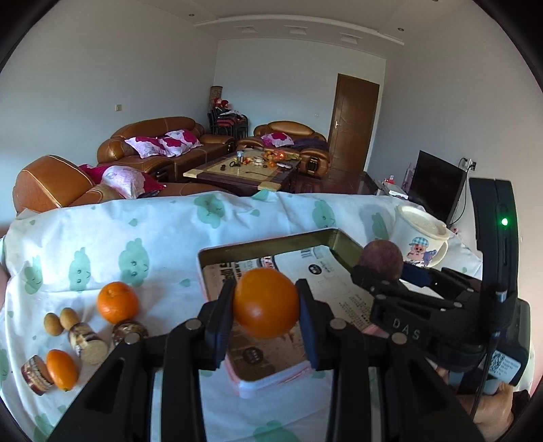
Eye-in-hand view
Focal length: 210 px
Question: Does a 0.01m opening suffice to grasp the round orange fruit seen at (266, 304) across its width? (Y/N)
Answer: N

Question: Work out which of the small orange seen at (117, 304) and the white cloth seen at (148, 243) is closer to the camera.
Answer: the small orange

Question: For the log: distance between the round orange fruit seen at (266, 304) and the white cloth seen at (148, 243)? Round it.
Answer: It comes to 21cm.

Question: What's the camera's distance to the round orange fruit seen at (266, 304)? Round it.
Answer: I'd say 9cm.

